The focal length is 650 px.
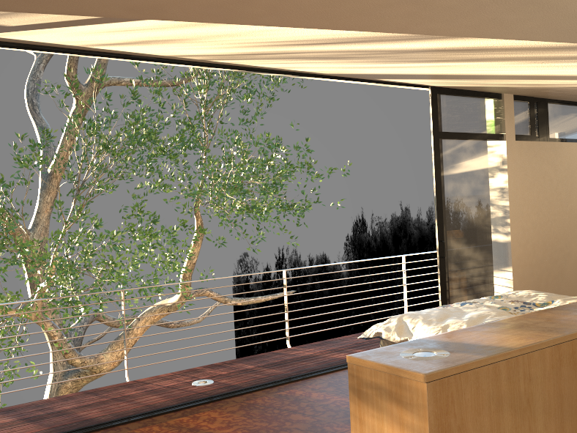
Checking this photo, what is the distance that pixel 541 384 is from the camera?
74.6 inches

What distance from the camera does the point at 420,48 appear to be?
3.29 meters

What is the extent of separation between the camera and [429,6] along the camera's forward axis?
247 centimetres

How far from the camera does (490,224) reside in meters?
6.62

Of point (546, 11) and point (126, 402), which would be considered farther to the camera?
point (126, 402)

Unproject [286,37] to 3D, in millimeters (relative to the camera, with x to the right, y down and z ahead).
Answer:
(-7, -867, 3130)

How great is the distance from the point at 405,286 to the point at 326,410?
126 inches

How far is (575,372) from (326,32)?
1740mm

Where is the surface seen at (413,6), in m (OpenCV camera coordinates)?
(0.48, -0.81, 2.48)

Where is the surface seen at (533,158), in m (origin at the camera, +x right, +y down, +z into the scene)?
(2.69, -0.63, 7.01)

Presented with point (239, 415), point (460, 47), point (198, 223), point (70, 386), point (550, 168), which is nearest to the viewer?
point (460, 47)

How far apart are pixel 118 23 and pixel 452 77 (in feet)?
9.54

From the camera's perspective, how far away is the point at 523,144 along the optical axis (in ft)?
22.7

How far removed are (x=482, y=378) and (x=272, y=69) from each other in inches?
148

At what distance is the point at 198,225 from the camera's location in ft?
36.4

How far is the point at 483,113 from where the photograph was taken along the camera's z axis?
659 centimetres

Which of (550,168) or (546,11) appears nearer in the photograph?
(546,11)

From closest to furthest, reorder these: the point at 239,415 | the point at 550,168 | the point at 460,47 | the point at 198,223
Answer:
the point at 460,47
the point at 239,415
the point at 550,168
the point at 198,223

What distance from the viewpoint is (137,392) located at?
5111 millimetres

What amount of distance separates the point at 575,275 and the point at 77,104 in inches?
375

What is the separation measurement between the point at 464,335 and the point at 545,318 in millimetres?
396

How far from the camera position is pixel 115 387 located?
5.27 metres

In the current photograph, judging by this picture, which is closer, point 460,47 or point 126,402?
point 460,47
